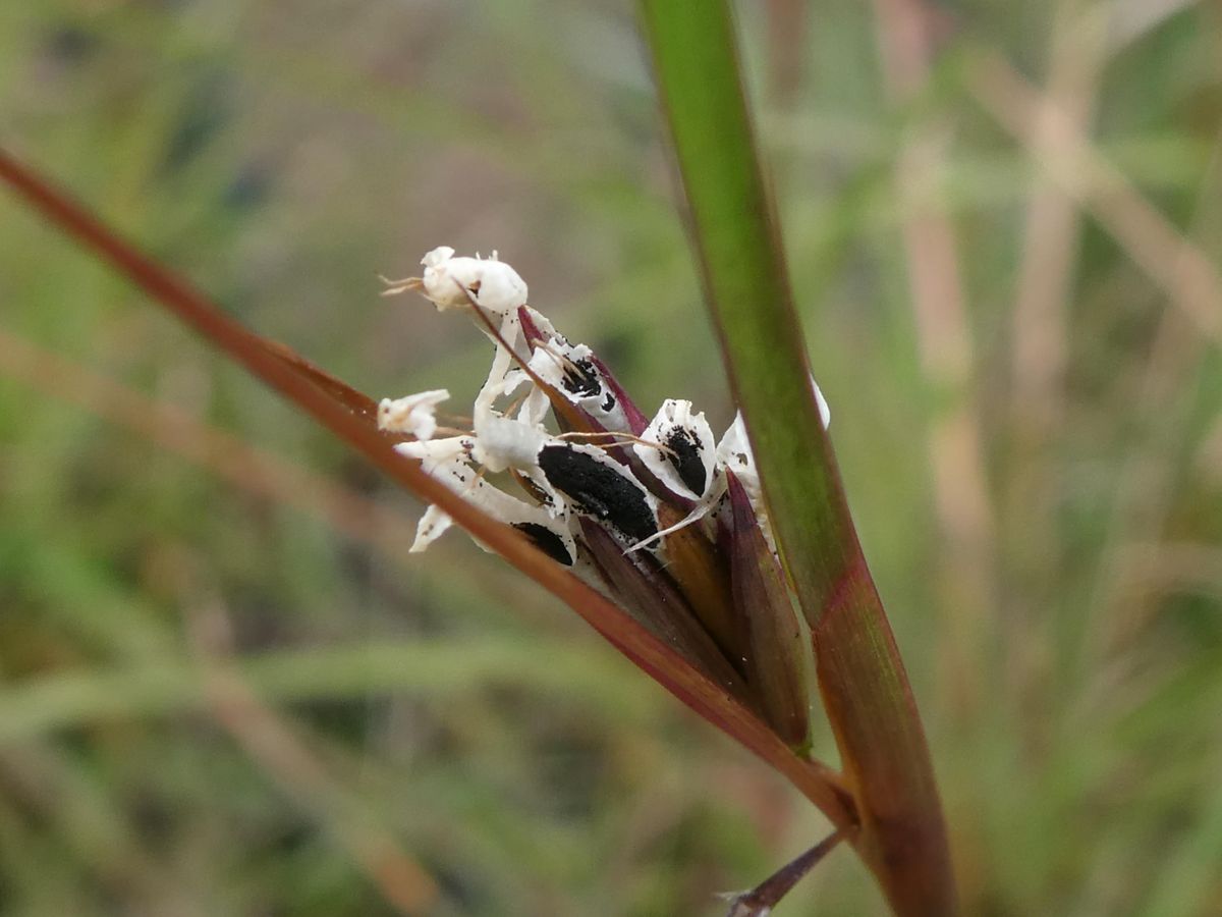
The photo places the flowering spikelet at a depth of 3.5 centimeters.
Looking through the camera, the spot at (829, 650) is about 3.3 centimeters away.
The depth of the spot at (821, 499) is 3.0 centimeters.
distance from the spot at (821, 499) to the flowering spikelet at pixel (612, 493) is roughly 0.7 centimeters
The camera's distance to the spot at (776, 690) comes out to 3.6 centimeters.
